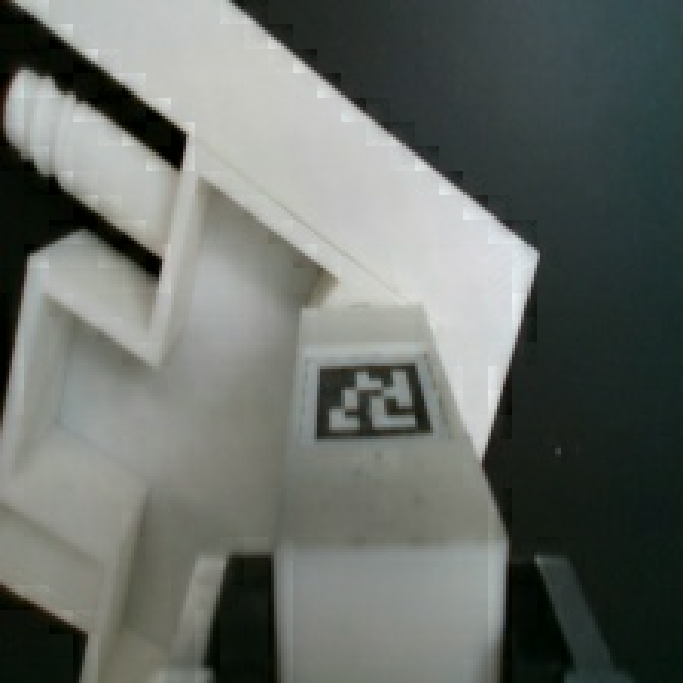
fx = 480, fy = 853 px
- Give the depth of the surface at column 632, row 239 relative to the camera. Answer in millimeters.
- 170 millimeters from the camera.
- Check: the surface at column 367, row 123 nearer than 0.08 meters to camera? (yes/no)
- no
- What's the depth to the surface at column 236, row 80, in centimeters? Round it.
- Roughly 12 centimeters.
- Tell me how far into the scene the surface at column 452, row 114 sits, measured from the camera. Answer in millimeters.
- 160 millimeters.
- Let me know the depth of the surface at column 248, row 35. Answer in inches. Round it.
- Roughly 5 inches.
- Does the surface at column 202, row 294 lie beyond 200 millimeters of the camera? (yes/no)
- no
